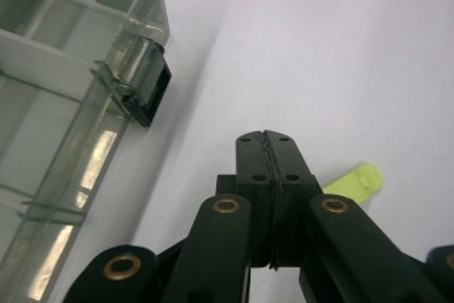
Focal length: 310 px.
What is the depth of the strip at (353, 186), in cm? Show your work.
True size ≈ 1.3 cm
Opposite edges: (346, 174), (363, 202)
Size in the image = √((363 − 346)² + (202 − 174)²) = 33 px
Depth = focal length × true size ÷ size in the image = 310 × 1.3 ÷ 33 = 12.2 cm
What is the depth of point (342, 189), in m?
0.126
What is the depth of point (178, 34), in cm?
15.2
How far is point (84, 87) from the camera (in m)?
0.119
